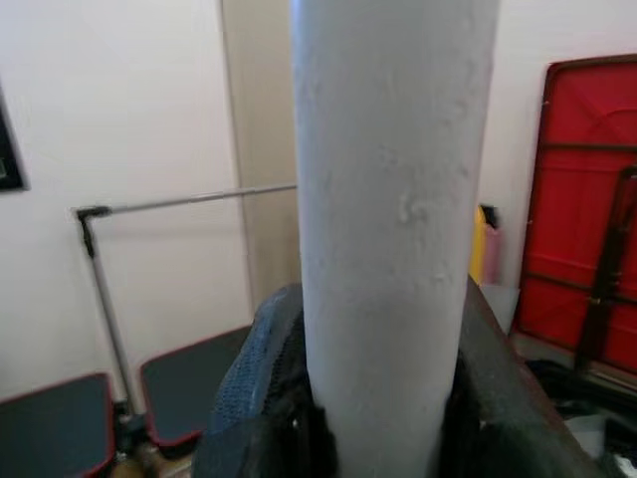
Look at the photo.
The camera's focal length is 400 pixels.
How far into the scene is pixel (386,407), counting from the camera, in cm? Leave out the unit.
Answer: 5.8
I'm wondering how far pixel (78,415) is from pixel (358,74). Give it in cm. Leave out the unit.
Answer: 97.3
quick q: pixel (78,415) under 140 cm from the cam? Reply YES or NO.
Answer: YES
